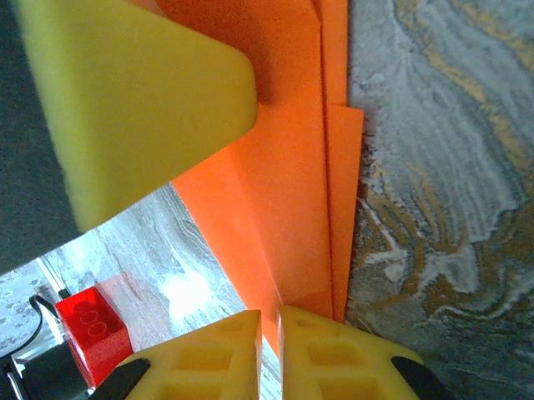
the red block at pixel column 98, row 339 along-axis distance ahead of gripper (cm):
10
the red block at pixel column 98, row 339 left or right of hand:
left
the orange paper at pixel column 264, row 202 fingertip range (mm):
37
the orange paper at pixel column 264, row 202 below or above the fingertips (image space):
above
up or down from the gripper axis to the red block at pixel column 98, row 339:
down
